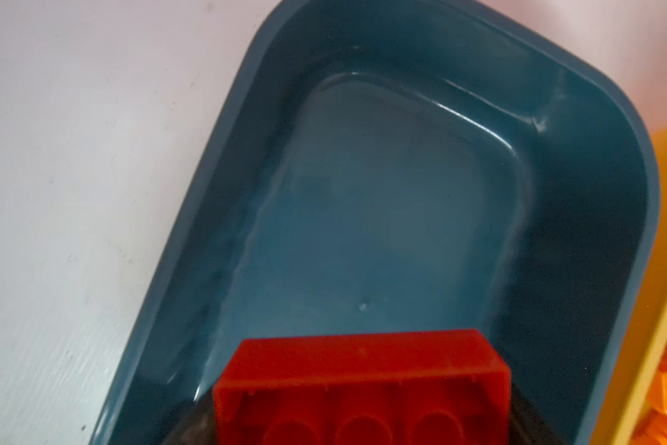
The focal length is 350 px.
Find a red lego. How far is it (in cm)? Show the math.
Location: (361, 370)
Edge pixels: (214, 417), (508, 417)
Size in the image = 508 - 214 = 294 px
Physical size ≈ 6.5 cm
Depth = focal length × physical size / size in the image = 350 × 6.5 / 294 = 7.7 cm
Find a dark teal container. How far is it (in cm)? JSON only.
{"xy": [398, 209], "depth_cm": 18.5}
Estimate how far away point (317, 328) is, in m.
0.180
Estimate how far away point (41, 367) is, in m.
0.164
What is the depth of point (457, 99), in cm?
17.7
